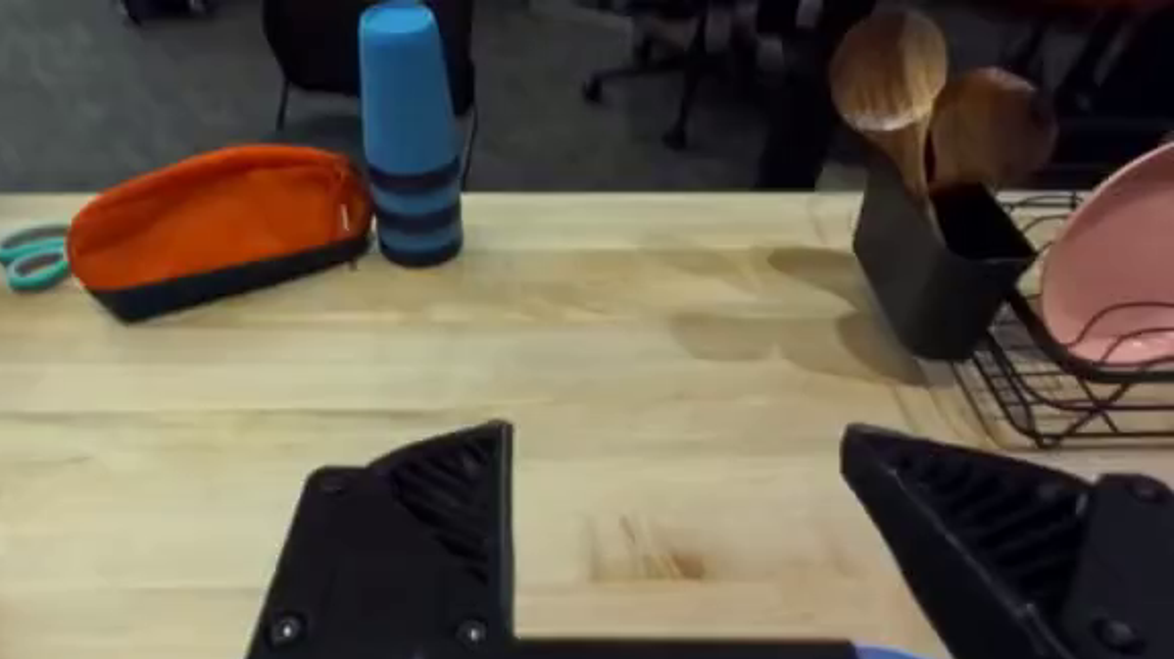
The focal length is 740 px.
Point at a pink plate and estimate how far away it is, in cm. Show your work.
Pixel: (1107, 268)
Edge pixels: (1107, 180), (1107, 364)
Apparent size = 364 - 180 = 184 px
Actual size: about 13.3 cm
Distance from the camera = focal length * actual size / apparent size = 740 * 13.3 / 184 = 53.5 cm
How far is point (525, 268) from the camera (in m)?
0.614
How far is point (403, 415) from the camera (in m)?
0.517
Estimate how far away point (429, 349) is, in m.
0.556
